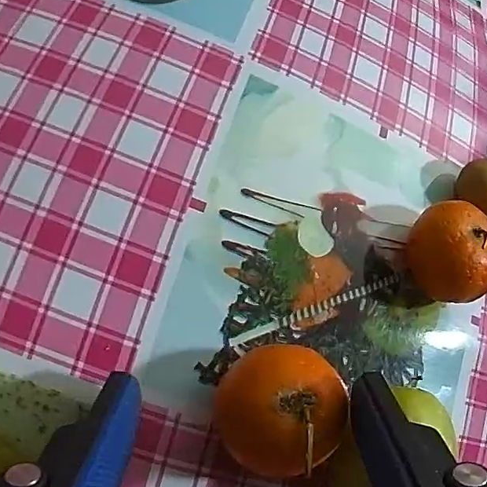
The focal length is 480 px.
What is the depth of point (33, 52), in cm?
14.3
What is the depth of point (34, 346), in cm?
12.4
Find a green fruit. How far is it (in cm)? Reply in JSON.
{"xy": [349, 483], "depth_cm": 12.2}
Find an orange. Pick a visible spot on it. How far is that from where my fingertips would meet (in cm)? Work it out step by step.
Where the fingertips would meet: at (241, 380), depth ≈ 13.1 cm
Orange: at (280, 405), depth ≈ 11.3 cm
Forward = object depth - fingertip depth = 11.3 - 13.1 = -1.8 cm
Right of the fingertips ≈ 0.9 cm
Down from the fingertips ≈ 0.2 cm
Distance = √(forward² + right² + down²) = √((-1.8)² + 0.9² + 0.2²) = 2.0 cm
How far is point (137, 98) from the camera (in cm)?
15.2
